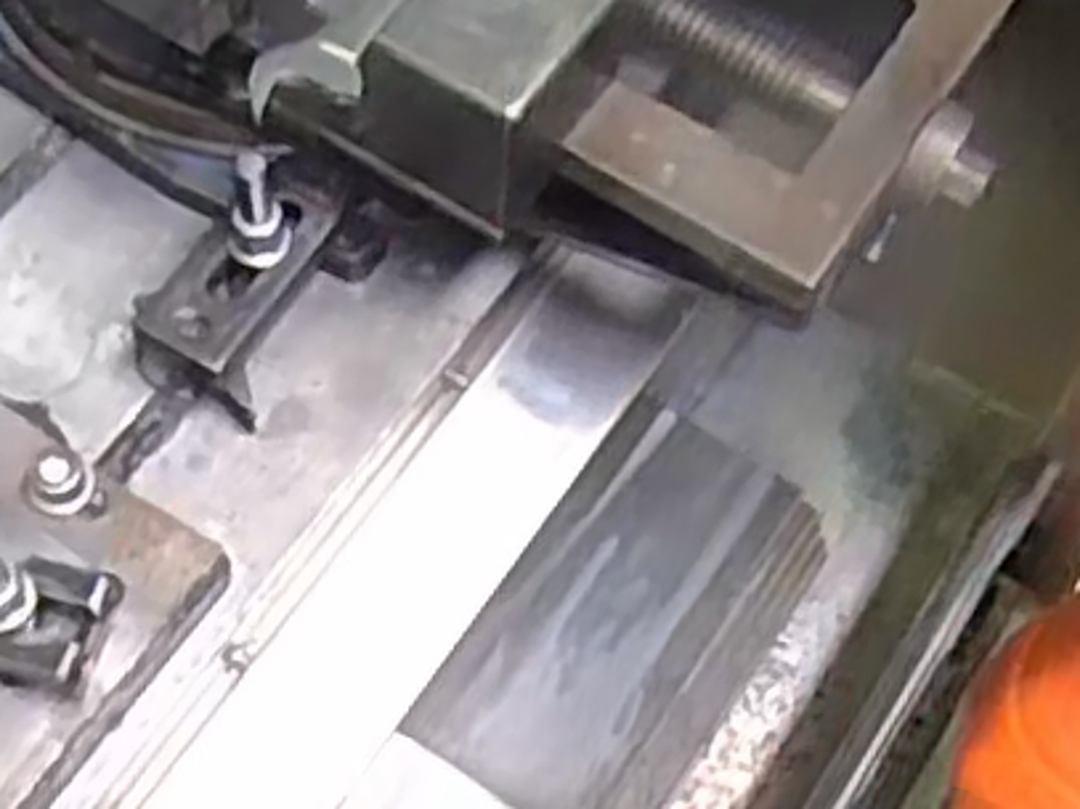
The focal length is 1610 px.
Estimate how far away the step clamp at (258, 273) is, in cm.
78.5
